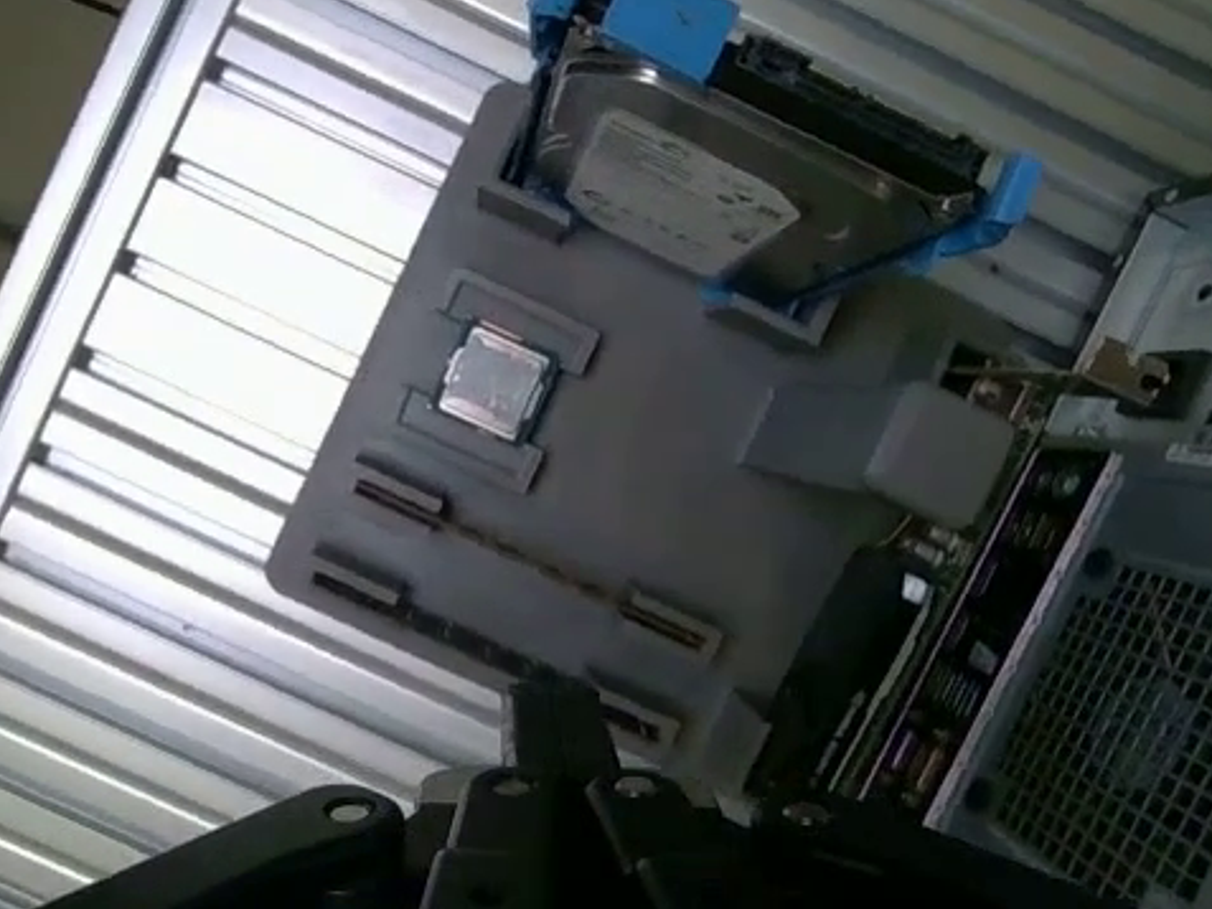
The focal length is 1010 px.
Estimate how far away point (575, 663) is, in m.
0.373
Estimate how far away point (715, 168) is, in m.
0.256
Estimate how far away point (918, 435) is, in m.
0.236
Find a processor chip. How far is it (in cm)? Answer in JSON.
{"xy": [496, 379], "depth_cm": 35.8}
